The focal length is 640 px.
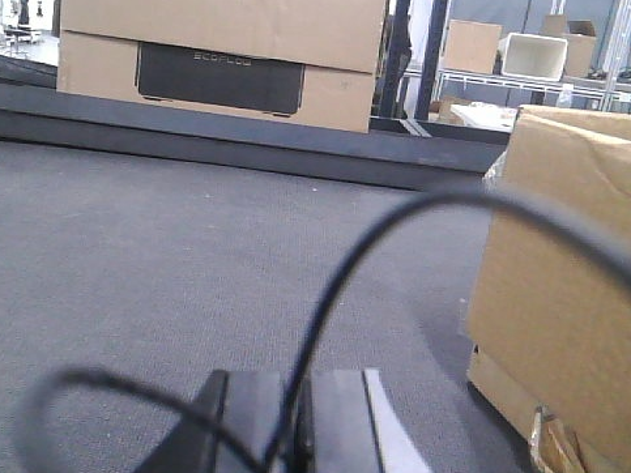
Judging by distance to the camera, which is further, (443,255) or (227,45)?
(227,45)

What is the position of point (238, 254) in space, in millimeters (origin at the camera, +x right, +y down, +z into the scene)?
(-80, 18, 666)

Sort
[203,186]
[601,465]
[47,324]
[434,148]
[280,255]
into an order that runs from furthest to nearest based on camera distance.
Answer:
[434,148], [203,186], [280,255], [47,324], [601,465]

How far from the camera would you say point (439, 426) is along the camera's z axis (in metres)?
0.430

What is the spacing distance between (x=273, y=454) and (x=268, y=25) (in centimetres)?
101.4

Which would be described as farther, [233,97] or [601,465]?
[233,97]

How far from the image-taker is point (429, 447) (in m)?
0.406

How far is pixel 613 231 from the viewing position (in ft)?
1.093

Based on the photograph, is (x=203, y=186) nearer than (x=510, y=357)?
No

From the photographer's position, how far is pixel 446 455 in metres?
0.402

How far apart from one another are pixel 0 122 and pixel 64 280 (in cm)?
67.1

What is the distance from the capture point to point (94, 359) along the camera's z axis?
17.01 inches

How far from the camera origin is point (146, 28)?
1.023 m

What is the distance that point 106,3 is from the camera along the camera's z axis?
100.9cm

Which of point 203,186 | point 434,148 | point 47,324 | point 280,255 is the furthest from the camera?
point 434,148

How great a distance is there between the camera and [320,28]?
1.047 m

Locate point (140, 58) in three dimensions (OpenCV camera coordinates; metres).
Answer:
(-0.285, -0.291, 1.038)

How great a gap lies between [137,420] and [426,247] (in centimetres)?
45.8

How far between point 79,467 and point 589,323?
276 mm

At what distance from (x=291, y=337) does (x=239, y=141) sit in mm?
588

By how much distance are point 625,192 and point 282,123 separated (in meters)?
0.757

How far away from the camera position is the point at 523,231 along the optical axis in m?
0.411

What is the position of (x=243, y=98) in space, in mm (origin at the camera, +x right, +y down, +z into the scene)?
(-121, -232, 1078)
